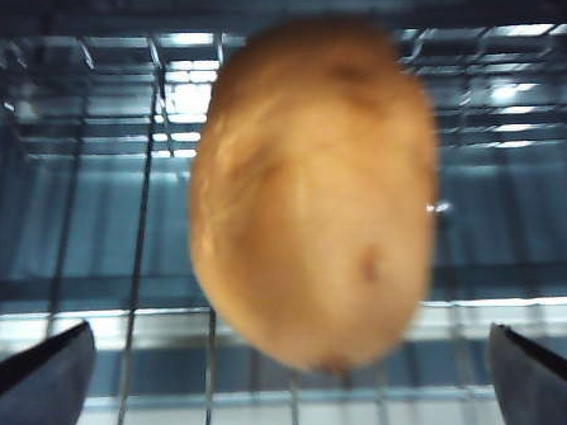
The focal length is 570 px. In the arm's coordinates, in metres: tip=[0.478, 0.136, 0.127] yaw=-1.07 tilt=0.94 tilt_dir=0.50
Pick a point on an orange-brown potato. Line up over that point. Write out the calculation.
Orange-brown potato: pixel (316, 190)
Going straight down, the gripper lands at: (301, 337)
Gap right in the image ~ 0.003 m
Gap up in the image ~ 0.021 m
Image right, in the arm's axes = (cos(yaw), sin(yaw)) = (cos(-1.07), sin(-1.07)) = (0.480, -0.877)
Image up, in the arm's axes = (-sin(yaw), cos(yaw)) = (0.877, 0.480)
Move = gap right * image right + gap up * image up = 0.003 * (0.480, -0.877) + 0.021 * (0.877, 0.480) = (0.020, 0.007) m
New position = tip + move = (0.478, 0.136) + (0.020, 0.007) = (0.498, 0.143) m
Distance to move = sqrt(0.020**2 + 0.007**2) = 0.021 m
Lined up before moving (within 0.02 m)? 0.021 >= 0.02, so no
